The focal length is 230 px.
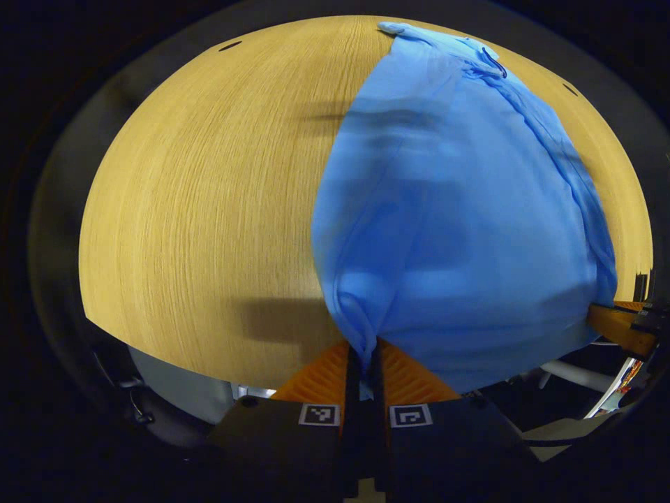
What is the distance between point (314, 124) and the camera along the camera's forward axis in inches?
6.52

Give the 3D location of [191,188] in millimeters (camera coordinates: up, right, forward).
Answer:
(65, -134, 167)

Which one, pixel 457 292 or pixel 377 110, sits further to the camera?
pixel 377 110

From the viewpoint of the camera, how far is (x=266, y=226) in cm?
16.0

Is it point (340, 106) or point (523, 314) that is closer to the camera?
point (523, 314)

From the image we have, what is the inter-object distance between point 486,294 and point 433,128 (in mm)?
161

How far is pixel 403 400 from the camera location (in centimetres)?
7.1

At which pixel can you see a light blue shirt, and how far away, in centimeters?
(456, 231), 14.0 centimeters

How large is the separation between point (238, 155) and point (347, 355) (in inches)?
7.63

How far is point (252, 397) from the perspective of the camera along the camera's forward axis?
0.230ft

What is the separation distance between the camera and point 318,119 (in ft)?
0.544

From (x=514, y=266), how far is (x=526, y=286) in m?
0.023

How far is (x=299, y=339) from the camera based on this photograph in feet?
0.498

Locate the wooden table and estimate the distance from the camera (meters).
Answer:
(198, 209), 0.165 meters

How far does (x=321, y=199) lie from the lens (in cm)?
15.6

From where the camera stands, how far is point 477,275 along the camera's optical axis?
13.3cm

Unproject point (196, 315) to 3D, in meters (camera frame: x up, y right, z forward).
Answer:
(-0.060, -0.121, 0.158)

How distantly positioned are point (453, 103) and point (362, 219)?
17.7 cm
